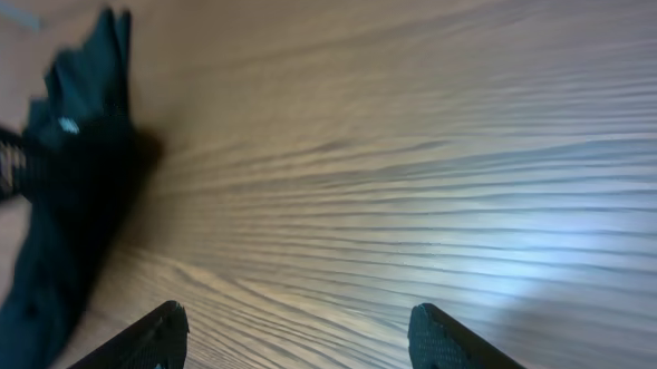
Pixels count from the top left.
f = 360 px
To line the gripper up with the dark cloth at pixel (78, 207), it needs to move 8.8 in left.
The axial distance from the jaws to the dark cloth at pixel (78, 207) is 9.9 in.
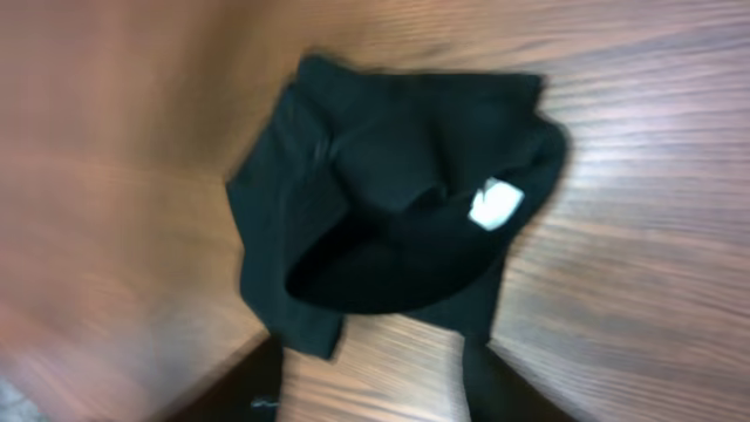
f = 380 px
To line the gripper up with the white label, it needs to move 3.4 in right.
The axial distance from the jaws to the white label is 6.8 in.
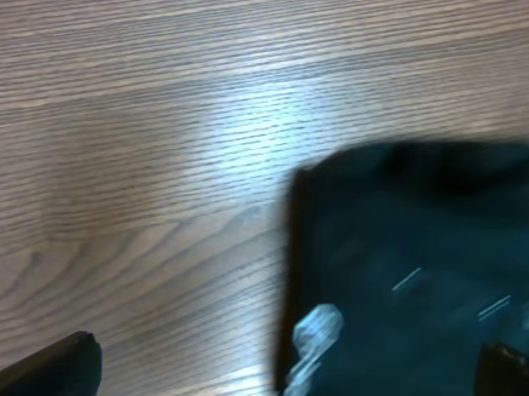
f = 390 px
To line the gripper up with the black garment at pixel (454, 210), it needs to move 5.0 in right.
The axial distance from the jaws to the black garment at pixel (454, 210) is 8.1 in.
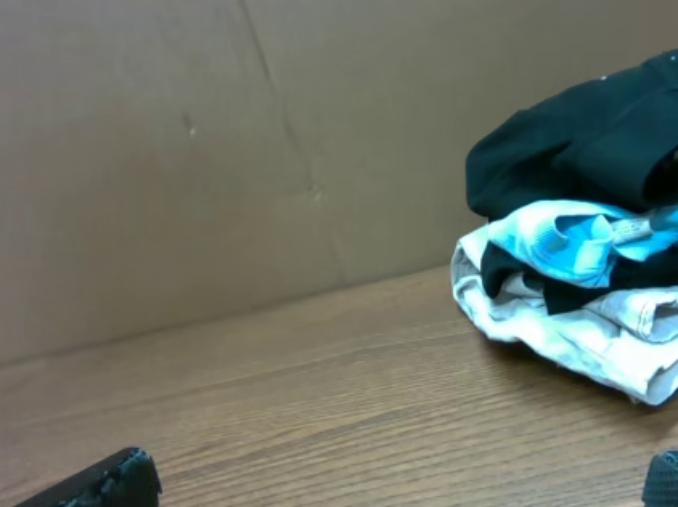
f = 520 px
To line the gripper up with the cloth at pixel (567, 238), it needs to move 4.1 in right.
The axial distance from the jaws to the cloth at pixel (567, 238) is 9.4 in.
